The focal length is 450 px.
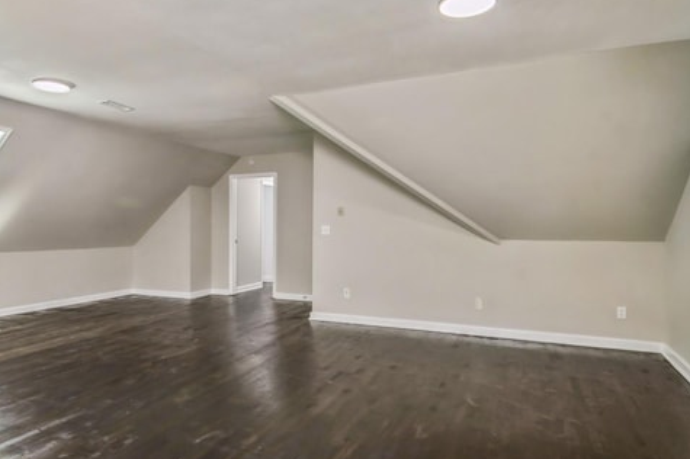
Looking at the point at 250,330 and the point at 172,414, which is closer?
the point at 172,414

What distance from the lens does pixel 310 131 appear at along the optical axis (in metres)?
5.42

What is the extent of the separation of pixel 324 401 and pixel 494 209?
2607 mm

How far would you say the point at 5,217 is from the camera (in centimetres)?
493

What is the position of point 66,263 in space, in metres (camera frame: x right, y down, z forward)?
(-4.09, 0.50, 6.20)

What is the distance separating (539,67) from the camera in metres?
3.33

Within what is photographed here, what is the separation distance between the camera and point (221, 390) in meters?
3.14

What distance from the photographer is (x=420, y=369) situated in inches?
149

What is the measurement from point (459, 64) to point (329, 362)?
2.57 m

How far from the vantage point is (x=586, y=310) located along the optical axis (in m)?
4.70

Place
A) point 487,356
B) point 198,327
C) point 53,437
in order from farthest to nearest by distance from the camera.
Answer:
point 198,327 → point 487,356 → point 53,437

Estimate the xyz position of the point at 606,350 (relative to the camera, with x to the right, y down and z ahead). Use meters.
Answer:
(2.45, 1.15, 4.53)

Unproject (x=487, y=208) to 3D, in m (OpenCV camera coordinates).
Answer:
(1.38, -0.21, 4.59)

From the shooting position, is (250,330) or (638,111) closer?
(638,111)

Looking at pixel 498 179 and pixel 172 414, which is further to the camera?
pixel 498 179

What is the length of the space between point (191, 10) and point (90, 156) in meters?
3.51

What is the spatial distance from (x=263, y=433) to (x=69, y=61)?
2.82m

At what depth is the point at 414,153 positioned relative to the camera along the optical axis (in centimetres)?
432

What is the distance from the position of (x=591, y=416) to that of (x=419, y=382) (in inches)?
43.2

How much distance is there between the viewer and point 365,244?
532 cm

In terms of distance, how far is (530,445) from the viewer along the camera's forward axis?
2.54 m

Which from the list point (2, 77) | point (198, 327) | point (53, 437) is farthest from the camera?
point (198, 327)

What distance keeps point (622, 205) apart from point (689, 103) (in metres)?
1.06
